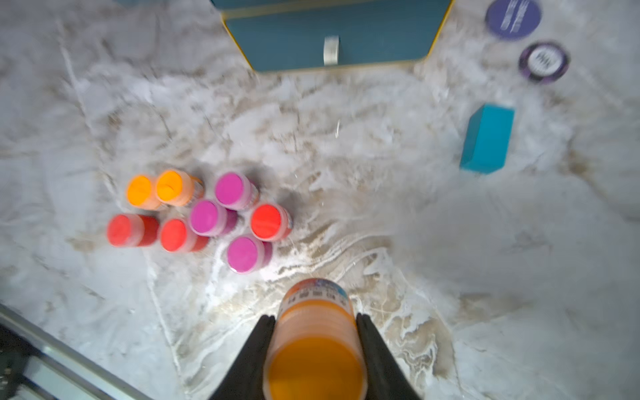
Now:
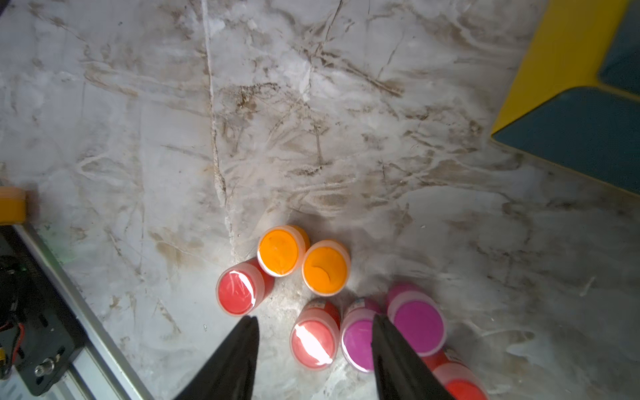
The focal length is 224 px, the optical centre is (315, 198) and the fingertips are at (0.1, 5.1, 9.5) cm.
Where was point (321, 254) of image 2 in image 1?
[166, 178]
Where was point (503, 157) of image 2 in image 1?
[271, 82]
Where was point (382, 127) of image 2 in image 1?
[200, 97]
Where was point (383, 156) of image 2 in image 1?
[206, 113]
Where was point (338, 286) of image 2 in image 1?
[179, 191]
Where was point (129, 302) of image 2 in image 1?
[60, 300]
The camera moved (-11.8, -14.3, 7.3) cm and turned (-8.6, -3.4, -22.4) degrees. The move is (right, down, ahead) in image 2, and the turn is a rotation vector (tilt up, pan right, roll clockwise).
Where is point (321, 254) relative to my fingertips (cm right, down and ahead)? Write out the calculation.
Match in image 1: (166, 178)
Lens distortion: small
With the camera's turn undone = (166, 178) rotated by (8.6, 3.4, 22.4) degrees = (203, 92)
Parallax in y = 92 - 254 = -162 px
Pixels from centre = 92 - 198 = -106 px
Depth = (focal length * move down - pixels from centre * move ahead) / parallax = (224 * (-14.3) - (-106) * 7.3) / (-162) = (-3203.2 - (-773.8)) / (-162) = -2429.4 / (-162) = 15.0 cm
Right of the camera: about 0.4 cm
Down from the camera: about 3.5 cm
Offset = (right, down, depth) - fingertips = (0.4, 3.5, 15.0) - (0.1, 5.1, 9.5) = (0.3, -1.6, 5.5) cm
Would the fingertips close on that exact spot? no
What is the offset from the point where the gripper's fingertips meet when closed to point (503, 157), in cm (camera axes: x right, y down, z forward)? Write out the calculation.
Match in image 1: (271, 82)
Lens distortion: small
With the camera's turn undone = (271, 82) rotated by (8.6, 3.4, 22.4) degrees = (339, 30)
Parallax in x = 339 - 503 = -164 px
Pixels from centre = 339 - 315 = 24 px
Depth = (focal length * move right - pixels from centre * move ahead) / parallax = (224 * (-11.8) - 24 * 7.3) / (-164) = (-2643.2 - 175.2) / (-164) = -2818.4 / (-164) = 17.2 cm
Right of the camera: about 14.5 cm
Down from the camera: about -2.9 cm
Offset = (right, down, depth) - fingertips = (14.5, -2.9, 17.2) - (0.1, 5.1, 9.5) = (14.4, -8.0, 7.7) cm
Would the fingertips close on that exact spot? no
